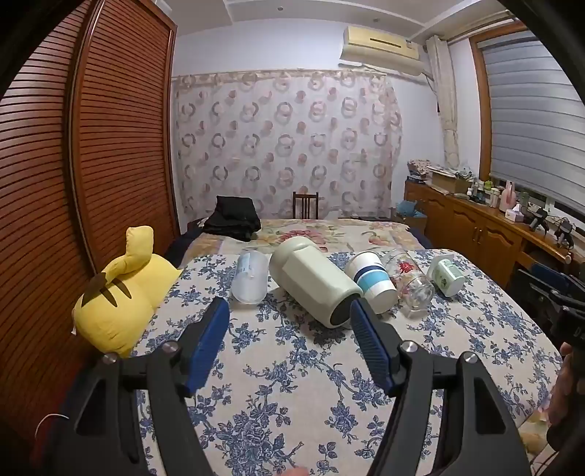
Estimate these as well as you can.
**Given the frosted plastic cup near column 249, row 275 and the yellow plush toy near column 124, row 289, return the one farther from the camera. Tell me briefly.**
The yellow plush toy is further.

**How far is the chair near column 305, row 205 beyond the blue floral cloth near column 292, row 366 as seen from the camera? No need to be exact. Tell me briefly.**
The chair near column 305, row 205 sits 195 cm further back.

**Which has more distance from the camera: point column 188, row 217 or the small green-printed cup near column 448, row 275? Tell me briefly.**
Looks like point column 188, row 217.

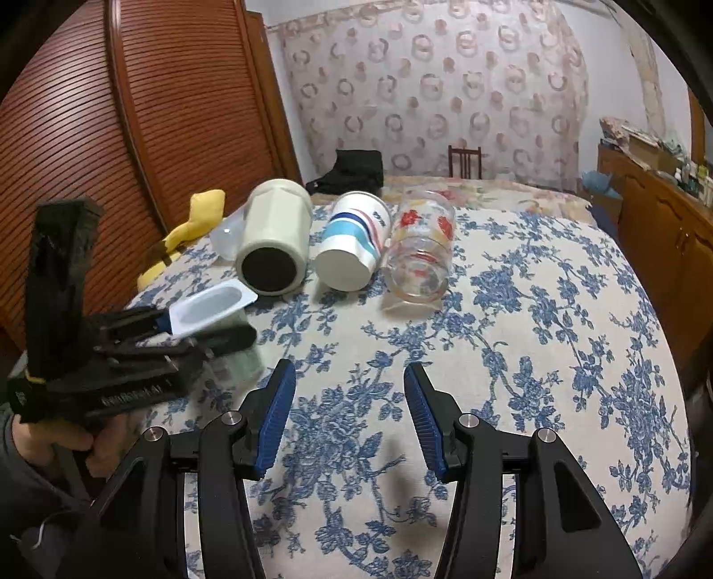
**Given the yellow plush toy near column 187, row 232 and point column 362, row 176, return the one farther from the camera. Tell me briefly.**
Point column 362, row 176 is further.

**How far is point column 333, row 331 beyond the blue-flowered bedspread near column 512, row 334 as seen from the camera? No need to be exact. Tell me briefly.**
Point column 333, row 331 sits 4 cm further back.

**Which has more distance from the camera: point column 115, row 319 or point column 422, row 405? Tell me briefly.**
Looks like point column 115, row 319.

